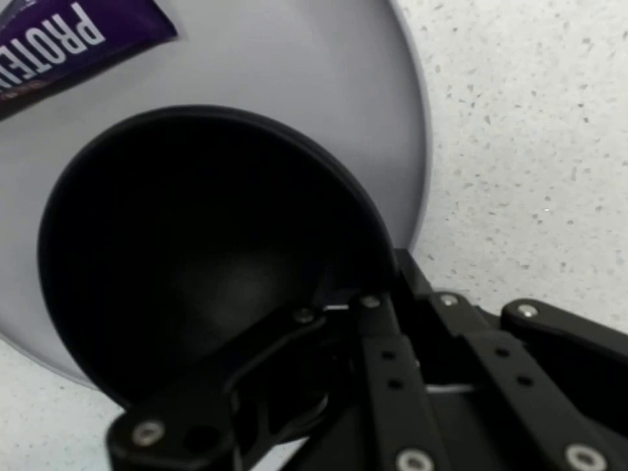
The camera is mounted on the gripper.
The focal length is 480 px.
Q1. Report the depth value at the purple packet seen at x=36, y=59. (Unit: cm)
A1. 19.5 centimeters

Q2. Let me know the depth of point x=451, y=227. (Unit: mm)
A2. 229 millimeters

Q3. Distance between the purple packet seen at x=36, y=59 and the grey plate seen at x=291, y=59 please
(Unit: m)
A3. 0.107 meters

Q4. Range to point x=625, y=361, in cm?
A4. 10.4 centimeters

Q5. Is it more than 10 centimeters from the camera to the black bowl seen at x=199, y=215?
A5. Yes

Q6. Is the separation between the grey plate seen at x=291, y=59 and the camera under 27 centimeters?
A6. Yes

